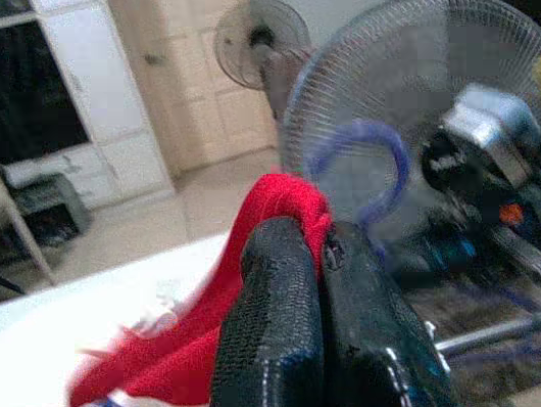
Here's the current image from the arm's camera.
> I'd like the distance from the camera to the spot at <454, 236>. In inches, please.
9.3 in
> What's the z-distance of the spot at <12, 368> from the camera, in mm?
370 mm
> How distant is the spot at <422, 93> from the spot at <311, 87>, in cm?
13.8 cm
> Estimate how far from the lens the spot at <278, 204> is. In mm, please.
102 mm
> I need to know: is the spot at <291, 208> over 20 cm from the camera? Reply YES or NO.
NO
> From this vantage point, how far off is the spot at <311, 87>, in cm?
54.2 cm
